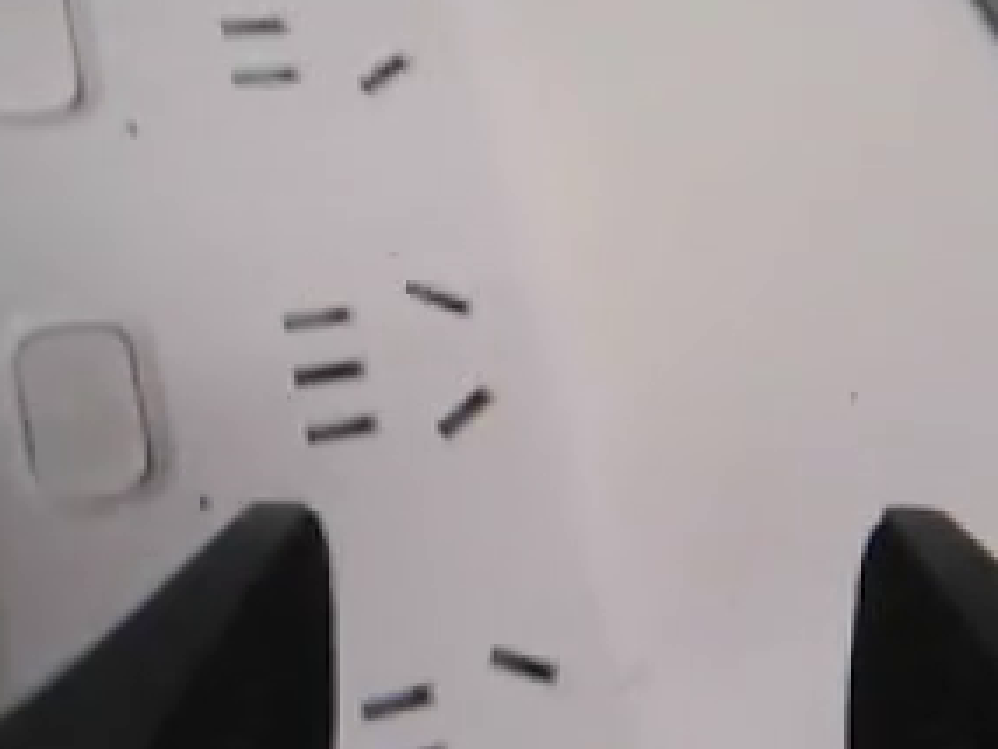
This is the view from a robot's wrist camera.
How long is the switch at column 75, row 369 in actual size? It's 1.8 centimeters long.
